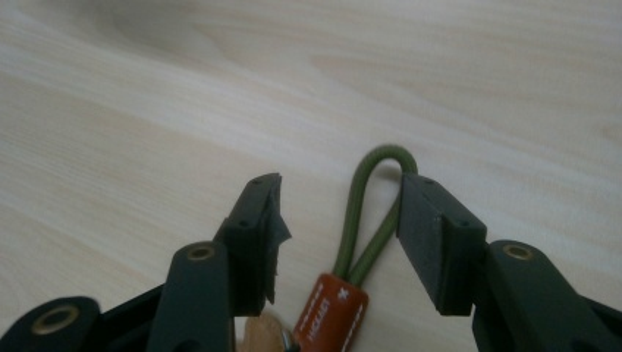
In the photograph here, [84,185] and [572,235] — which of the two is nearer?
[572,235]

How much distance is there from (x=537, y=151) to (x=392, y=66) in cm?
8.3

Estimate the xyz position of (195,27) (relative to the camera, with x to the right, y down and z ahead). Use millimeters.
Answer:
(-77, -99, 212)

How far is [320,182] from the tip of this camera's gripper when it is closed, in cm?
5.5

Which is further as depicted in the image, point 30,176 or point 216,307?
point 30,176

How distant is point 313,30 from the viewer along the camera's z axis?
192mm

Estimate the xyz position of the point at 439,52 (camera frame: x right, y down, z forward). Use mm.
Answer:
(70, -67, 171)

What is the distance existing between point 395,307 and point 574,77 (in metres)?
0.141

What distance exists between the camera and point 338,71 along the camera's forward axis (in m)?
0.181

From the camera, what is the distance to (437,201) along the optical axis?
0.268 ft

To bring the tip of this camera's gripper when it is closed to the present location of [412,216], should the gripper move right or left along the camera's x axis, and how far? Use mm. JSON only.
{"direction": "right", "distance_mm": 21}

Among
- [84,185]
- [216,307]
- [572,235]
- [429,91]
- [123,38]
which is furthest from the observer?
[123,38]

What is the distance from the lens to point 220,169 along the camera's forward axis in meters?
0.182

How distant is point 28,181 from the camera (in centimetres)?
20.9

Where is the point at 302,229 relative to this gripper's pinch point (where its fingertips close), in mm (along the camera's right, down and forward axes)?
(-13, 21, 51)

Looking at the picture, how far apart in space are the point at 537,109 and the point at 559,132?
0.048 ft

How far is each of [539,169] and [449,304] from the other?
10.7cm

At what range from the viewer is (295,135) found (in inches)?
6.97

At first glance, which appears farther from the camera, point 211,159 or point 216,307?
point 211,159

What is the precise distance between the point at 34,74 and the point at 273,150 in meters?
0.200

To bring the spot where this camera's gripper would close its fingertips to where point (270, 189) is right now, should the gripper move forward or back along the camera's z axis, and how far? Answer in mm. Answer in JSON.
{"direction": "back", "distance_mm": 21}

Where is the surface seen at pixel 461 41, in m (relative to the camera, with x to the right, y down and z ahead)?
(0.081, -0.072, 0.170)

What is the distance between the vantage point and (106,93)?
0.214 meters

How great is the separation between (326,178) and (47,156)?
0.189 m

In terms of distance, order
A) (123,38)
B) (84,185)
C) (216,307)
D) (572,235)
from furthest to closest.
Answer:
(123,38) > (84,185) > (572,235) > (216,307)

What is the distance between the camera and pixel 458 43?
170mm

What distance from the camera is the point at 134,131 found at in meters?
0.201
